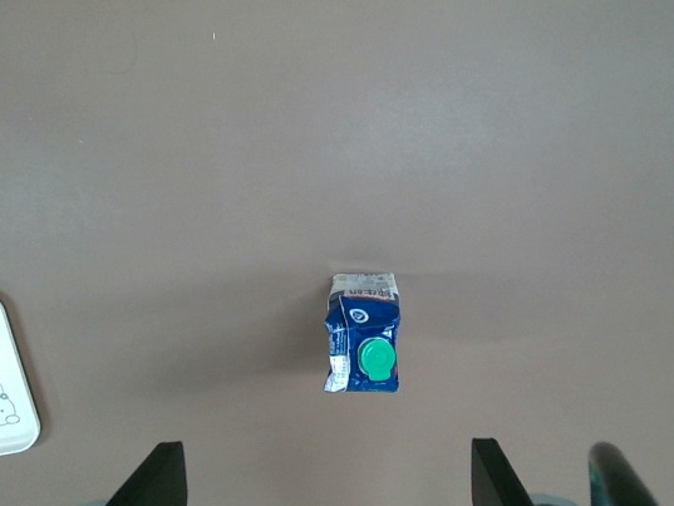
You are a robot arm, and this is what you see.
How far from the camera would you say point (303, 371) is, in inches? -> 24.7 inches
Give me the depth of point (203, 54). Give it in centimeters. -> 58.3 centimeters
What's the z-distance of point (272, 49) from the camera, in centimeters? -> 57.8 centimeters
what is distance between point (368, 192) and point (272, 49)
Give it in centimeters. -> 20.0 centimeters
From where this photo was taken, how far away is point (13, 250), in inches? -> 24.5 inches
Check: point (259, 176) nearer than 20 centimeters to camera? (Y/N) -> N
